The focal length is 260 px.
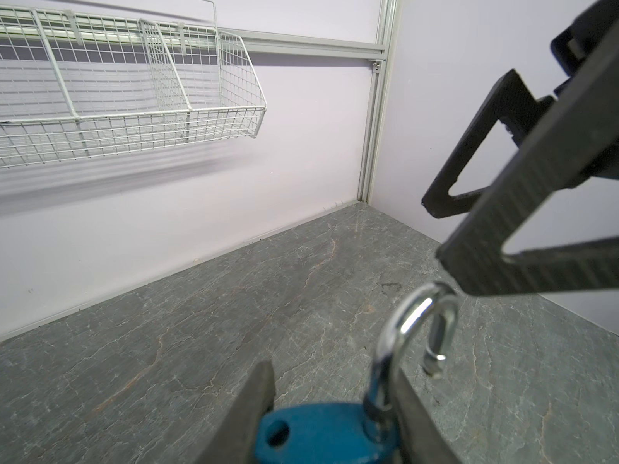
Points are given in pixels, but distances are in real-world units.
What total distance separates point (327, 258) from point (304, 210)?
20.7 cm

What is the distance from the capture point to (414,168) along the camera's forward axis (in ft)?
2.315

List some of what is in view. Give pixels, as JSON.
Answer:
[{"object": "shackle", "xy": [408, 321]}]

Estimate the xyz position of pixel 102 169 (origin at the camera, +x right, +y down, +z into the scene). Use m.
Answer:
(-0.336, -0.096, 0.441)

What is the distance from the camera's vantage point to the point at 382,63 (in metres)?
0.673

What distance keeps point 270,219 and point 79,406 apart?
0.459m

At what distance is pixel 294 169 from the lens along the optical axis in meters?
0.676

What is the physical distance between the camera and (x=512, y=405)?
341 mm

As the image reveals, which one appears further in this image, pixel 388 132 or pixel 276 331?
pixel 388 132

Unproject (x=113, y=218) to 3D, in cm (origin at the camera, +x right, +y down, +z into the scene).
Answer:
(-34.4, -2.2, 47.5)

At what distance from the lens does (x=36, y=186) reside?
40.2 cm

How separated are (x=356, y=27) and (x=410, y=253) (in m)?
0.520

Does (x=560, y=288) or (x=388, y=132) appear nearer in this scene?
(x=560, y=288)

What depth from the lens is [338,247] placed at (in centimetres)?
62.7

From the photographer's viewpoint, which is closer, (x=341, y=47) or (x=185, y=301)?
(x=185, y=301)

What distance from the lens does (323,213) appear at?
0.782 m

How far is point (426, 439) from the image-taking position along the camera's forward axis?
0.198ft

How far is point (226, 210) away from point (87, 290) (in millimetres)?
281
